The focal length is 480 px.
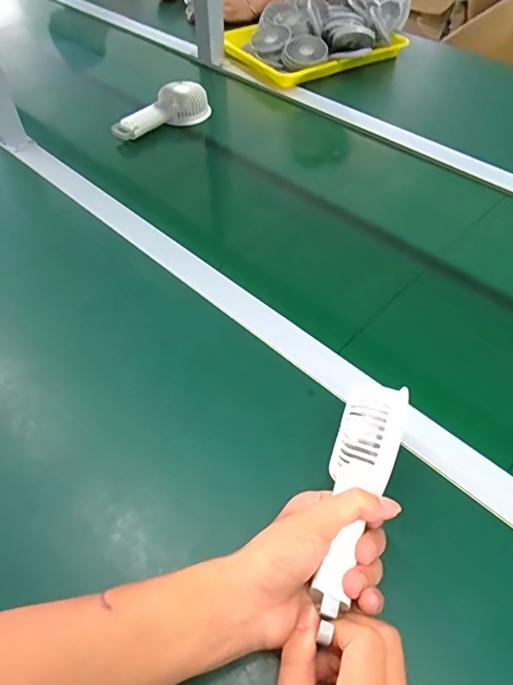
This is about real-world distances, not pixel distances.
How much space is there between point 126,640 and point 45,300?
0.396 meters

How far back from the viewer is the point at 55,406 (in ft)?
1.494

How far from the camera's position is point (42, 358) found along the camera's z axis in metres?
0.487

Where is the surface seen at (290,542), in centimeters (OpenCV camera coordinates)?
(2.1, 12.5, 29.7)

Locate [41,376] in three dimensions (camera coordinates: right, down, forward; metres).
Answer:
(-0.215, 0.034, 0.475)

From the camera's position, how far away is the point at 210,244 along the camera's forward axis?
4.299 ft

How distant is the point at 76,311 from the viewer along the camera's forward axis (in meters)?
0.542

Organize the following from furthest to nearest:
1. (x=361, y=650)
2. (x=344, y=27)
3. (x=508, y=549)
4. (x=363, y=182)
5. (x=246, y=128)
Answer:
(x=363, y=182) → (x=246, y=128) → (x=344, y=27) → (x=508, y=549) → (x=361, y=650)

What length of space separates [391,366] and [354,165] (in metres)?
1.434

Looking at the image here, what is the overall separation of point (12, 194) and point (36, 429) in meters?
0.615

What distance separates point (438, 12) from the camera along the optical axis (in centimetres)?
233.8

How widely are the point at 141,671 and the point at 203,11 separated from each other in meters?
1.045

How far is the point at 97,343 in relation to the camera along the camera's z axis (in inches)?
19.94

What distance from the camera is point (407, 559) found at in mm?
386

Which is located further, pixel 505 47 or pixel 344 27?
pixel 505 47

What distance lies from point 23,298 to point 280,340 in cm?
32.6

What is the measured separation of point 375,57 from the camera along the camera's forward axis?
929 millimetres

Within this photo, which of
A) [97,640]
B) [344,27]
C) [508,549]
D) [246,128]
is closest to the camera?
[97,640]

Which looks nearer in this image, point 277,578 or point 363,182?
point 277,578

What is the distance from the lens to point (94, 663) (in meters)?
0.276

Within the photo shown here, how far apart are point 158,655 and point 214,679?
0.073 m

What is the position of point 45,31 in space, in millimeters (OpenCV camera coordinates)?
(-843, -1242, 1898)

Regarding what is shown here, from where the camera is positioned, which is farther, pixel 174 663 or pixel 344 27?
pixel 344 27
